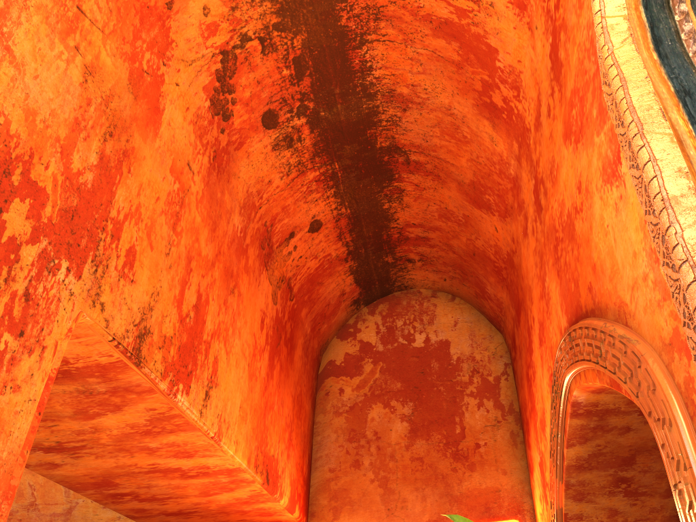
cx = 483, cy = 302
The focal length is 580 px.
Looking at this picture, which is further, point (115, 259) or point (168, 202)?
point (168, 202)

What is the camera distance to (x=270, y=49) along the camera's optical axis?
12.4 ft

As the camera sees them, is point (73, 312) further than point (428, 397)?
No

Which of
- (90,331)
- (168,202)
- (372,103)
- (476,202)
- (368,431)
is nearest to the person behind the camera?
(90,331)

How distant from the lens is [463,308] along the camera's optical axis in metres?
6.54

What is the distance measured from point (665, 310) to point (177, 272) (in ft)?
8.25

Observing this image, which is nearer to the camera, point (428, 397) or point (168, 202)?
point (168, 202)

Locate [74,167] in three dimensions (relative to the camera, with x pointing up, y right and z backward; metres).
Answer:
(0.52, -1.60, -2.23)

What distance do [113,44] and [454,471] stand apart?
4.26 metres

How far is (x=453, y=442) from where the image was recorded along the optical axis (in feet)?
18.6

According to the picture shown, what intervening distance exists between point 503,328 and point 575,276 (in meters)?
3.30

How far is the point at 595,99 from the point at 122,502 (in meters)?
4.08

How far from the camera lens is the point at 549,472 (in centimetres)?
402

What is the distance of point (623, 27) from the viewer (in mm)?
1910

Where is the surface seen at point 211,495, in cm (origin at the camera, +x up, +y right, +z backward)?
(-138, -196, -416)

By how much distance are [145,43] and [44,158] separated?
111 centimetres

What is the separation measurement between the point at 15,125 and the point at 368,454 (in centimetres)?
422

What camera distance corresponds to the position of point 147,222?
109 inches

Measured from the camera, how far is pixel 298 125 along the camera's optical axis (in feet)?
14.2

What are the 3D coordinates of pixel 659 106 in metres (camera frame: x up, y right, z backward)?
(0.58, 0.50, -1.71)

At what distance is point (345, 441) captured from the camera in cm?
566

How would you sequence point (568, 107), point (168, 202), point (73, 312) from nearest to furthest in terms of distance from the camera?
point (73, 312), point (568, 107), point (168, 202)

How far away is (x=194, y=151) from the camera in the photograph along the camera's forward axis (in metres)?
3.35
